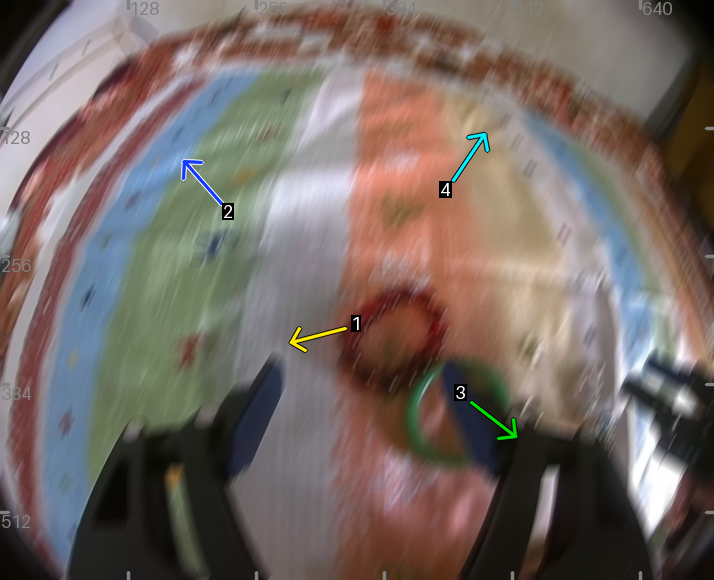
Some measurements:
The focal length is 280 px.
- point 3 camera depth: 64 mm.
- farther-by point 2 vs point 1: 61 mm.
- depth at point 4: 310 mm.
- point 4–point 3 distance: 385 mm.
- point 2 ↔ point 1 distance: 237 mm.
